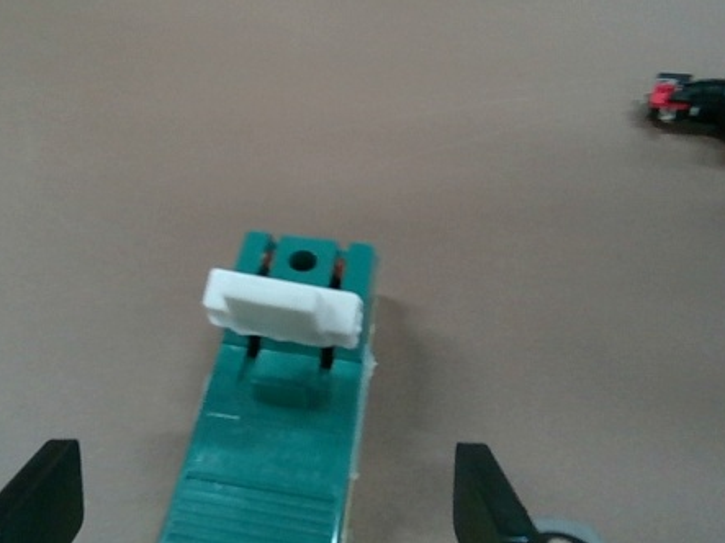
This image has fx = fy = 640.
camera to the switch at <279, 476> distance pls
16.4 centimeters
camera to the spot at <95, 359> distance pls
21.9 centimeters
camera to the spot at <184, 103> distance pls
32.7 centimeters
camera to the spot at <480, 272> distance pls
25.5 centimeters
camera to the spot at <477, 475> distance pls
13.7 centimeters
